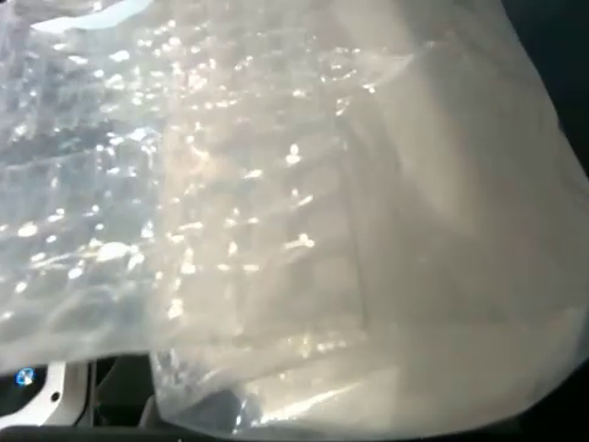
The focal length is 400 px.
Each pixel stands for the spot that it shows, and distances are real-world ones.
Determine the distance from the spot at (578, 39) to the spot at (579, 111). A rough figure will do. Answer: 5 cm
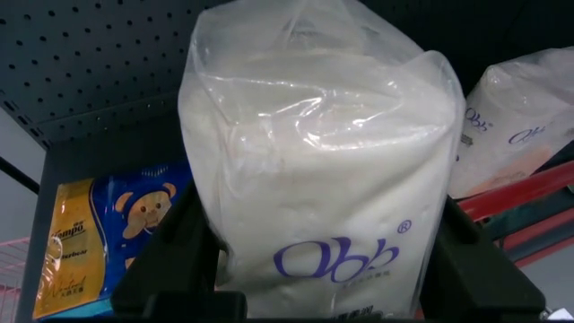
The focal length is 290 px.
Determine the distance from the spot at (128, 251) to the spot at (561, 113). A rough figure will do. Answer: 44 cm
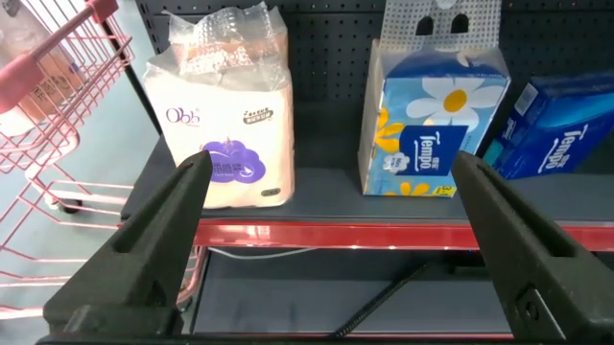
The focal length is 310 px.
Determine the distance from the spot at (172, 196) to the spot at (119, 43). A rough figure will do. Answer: 52 cm
